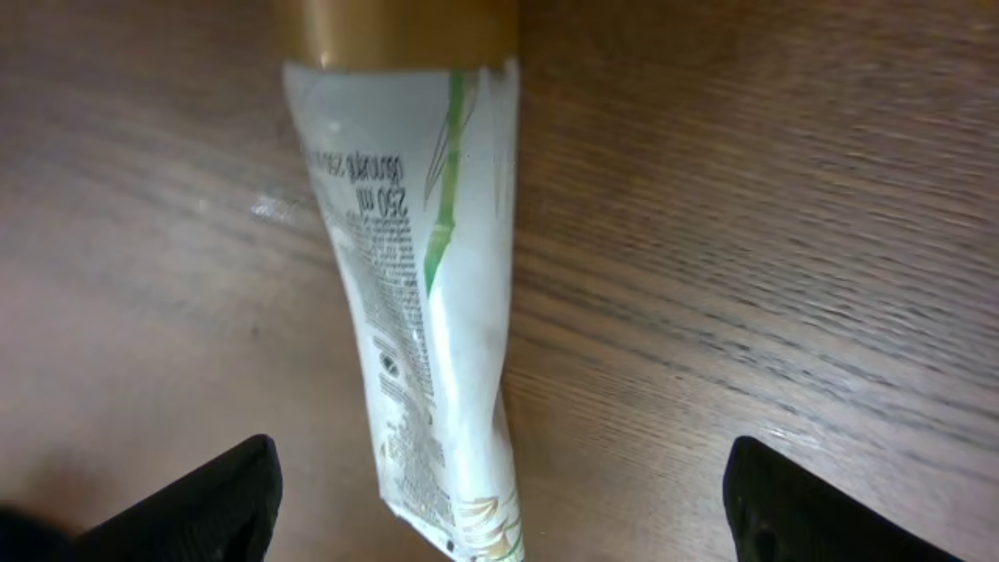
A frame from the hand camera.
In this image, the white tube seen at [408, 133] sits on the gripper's left.
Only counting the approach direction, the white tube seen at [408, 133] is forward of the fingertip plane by 0.03 meters.
